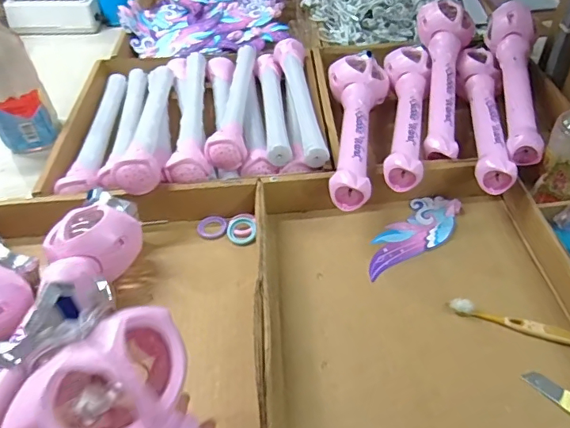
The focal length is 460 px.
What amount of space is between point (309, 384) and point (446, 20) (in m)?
0.603

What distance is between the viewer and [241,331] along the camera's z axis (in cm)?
51.2

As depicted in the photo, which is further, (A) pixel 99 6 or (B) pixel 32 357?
(A) pixel 99 6

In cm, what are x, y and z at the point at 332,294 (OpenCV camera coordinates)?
(5.6, 9.2, 53.8)

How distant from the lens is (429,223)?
0.597 meters

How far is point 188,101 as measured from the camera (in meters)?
0.741

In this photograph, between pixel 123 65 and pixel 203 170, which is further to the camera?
pixel 123 65

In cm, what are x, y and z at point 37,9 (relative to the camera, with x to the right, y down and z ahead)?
(-50.8, -42.7, 100.2)

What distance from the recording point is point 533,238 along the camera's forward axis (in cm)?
54.4

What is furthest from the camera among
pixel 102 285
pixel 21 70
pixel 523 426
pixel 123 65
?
pixel 123 65

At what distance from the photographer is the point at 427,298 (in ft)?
1.711

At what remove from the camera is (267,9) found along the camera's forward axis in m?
0.953

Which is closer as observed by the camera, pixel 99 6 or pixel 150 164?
pixel 150 164

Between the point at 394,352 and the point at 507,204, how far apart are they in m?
0.281

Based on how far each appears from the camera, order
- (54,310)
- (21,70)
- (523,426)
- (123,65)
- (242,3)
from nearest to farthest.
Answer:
(54,310), (523,426), (21,70), (123,65), (242,3)

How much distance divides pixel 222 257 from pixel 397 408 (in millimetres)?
269

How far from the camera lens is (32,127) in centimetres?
73.6

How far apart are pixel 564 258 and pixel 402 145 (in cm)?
23.2

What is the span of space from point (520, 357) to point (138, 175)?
470 millimetres

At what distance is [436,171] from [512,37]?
0.296m

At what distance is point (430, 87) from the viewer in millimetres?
695

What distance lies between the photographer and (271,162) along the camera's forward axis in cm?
62.6

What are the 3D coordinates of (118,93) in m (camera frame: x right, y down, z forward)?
(-0.277, -0.206, 0.808)
